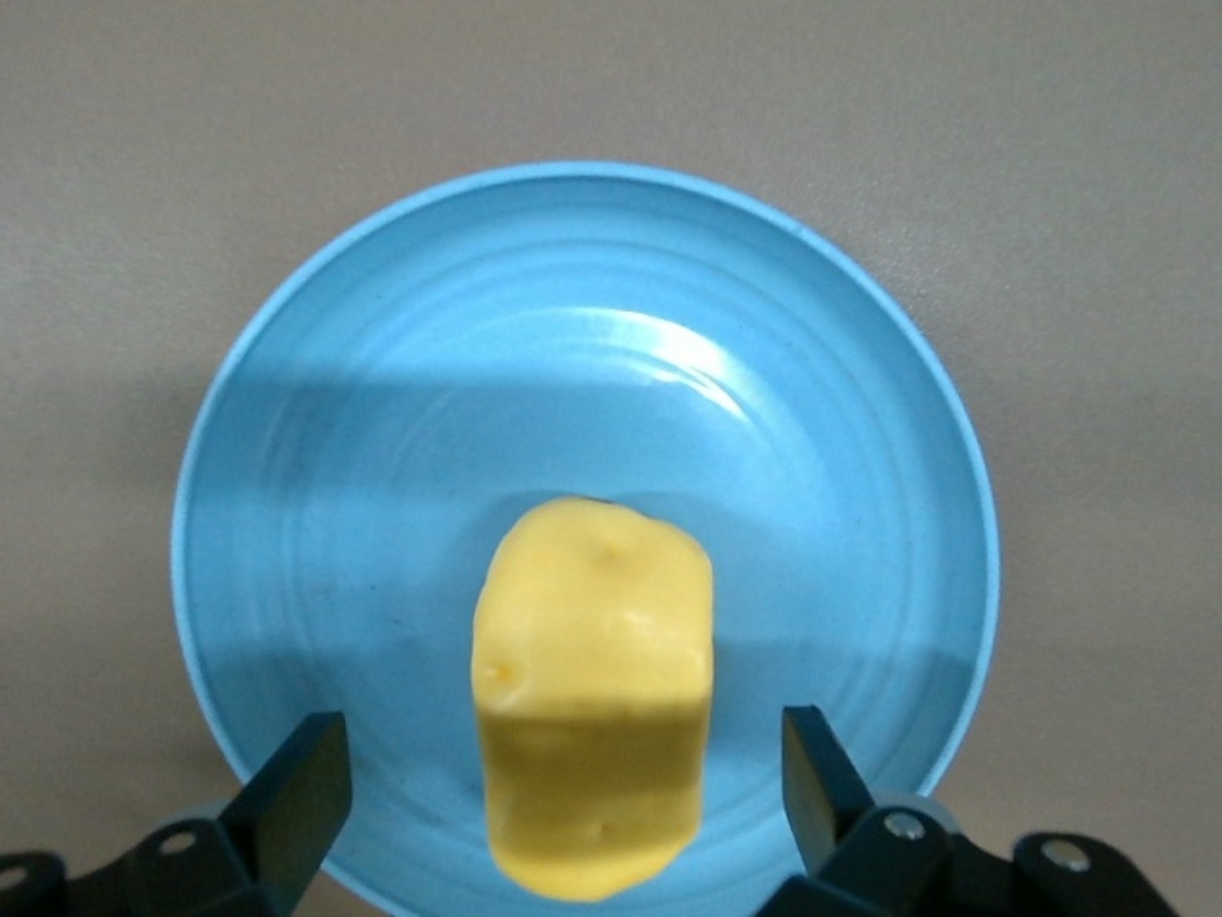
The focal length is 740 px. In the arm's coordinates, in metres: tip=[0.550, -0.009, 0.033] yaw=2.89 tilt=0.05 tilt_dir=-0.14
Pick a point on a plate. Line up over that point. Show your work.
Plate: at (621, 333)
Spot straight below the gripper: (566, 730)
Gap right in the image ≈ 0.011 m
Gap up in the image ≈ 0.089 m
Image right, in the arm's axes = (cos(yaw), sin(yaw)) = (cos(2.89), sin(2.89)) = (-0.969, 0.249)
Image up, in the arm's axes = (-sin(yaw), cos(yaw)) = (-0.249, -0.969)
Move = gap right × image right + gap up × image up = 0.011 × (-0.969, 0.249) + 0.089 × (-0.249, -0.969) = (-0.033, -0.084) m
Goal = tip + move = (0.550, -0.009) + (-0.033, -0.084) = (0.517, -0.093) m
Distance to move = √((-0.033)² + (-0.084)²) = 0.090 m
Lined up before moving (within 0.02 m)? 0.090 ≥ 0.02, so no
